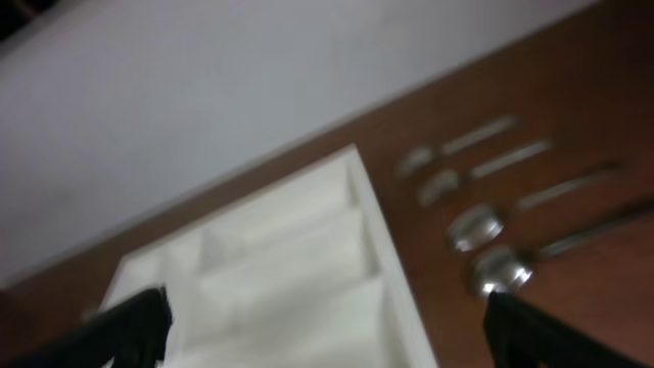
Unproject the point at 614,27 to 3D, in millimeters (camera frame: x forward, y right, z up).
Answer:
(487, 430, 230)

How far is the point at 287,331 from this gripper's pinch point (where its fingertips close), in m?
0.278

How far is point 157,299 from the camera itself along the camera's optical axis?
89 millimetres

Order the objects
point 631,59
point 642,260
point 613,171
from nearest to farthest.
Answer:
point 642,260, point 613,171, point 631,59

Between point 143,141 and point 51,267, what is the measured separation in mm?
434

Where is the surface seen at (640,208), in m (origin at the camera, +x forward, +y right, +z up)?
(0.291, 0.280, -0.022)

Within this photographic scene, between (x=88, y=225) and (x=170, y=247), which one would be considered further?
(x=88, y=225)

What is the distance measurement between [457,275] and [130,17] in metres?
0.612

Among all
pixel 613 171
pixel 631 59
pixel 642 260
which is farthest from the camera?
pixel 631 59

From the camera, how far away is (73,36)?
0.546 metres

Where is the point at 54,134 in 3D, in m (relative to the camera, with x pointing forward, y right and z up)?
(0.636, -0.522, 0.094)

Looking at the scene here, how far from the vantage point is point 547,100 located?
439 mm

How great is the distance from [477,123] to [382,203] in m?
0.183

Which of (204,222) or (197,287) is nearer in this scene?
(197,287)

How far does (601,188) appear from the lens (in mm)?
319

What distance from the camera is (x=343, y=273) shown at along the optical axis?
0.388 metres

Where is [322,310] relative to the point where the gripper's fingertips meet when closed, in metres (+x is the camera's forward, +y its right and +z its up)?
(0.234, -0.001, -0.092)

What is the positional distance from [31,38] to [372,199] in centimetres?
61.9

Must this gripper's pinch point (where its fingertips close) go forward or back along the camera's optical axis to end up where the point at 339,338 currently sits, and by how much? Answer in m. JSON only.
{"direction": "forward", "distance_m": 0.235}

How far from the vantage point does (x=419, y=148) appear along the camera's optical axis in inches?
19.25

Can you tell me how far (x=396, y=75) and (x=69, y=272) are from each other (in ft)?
2.669

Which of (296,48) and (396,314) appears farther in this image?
(296,48)

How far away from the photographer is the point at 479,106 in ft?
1.629

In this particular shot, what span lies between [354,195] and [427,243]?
0.369 ft

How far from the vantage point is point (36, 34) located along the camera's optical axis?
54.0 centimetres

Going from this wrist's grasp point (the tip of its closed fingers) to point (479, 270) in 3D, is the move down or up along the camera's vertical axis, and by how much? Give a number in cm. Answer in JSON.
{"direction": "down", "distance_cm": 4.9}

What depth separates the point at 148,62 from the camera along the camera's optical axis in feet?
1.892
